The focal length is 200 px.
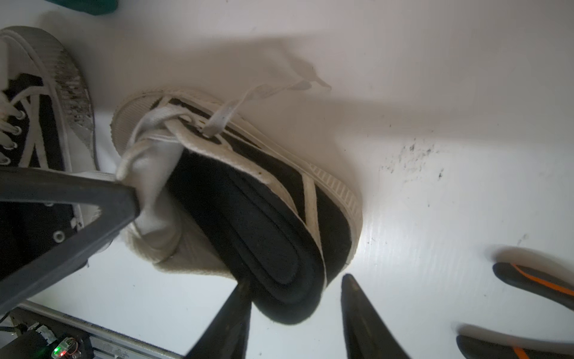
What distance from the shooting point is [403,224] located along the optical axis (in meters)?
0.179

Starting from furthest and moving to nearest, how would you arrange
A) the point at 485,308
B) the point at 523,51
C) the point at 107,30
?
the point at 107,30, the point at 485,308, the point at 523,51

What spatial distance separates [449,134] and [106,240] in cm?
23.4

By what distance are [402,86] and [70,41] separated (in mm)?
352

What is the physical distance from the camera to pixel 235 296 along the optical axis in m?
0.082

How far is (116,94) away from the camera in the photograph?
227 millimetres

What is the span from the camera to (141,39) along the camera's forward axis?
20.6 cm

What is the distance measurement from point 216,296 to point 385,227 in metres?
0.222

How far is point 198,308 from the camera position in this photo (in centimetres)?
27.1

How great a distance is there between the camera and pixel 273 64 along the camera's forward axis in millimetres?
181

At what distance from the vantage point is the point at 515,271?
152 mm

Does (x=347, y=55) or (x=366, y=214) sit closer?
(x=347, y=55)

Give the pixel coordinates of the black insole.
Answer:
(248, 229)

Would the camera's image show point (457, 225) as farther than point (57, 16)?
No

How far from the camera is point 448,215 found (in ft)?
0.553

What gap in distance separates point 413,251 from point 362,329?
0.144 meters

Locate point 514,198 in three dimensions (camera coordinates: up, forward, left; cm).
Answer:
(-1.6, 15.4, -17.2)

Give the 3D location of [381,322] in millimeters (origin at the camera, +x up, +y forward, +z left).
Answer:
(-47, 69, -31)
